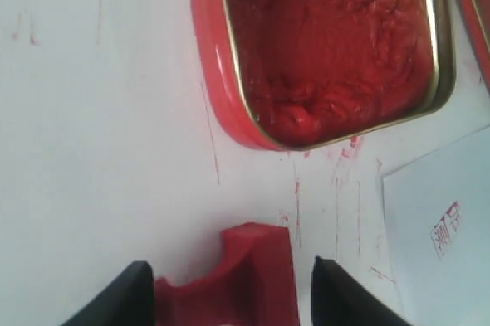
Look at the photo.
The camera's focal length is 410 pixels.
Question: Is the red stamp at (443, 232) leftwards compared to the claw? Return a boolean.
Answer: false

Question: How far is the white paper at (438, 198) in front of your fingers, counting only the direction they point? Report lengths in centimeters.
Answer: approximately 11.5 centimeters

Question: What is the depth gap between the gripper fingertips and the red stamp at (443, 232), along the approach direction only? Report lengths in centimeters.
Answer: approximately 11.1 centimeters

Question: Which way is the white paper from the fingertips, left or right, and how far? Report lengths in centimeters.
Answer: 11.8 centimeters right

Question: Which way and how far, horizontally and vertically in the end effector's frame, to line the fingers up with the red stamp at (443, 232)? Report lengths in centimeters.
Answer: 12.2 centimeters right, 3.9 centimeters down

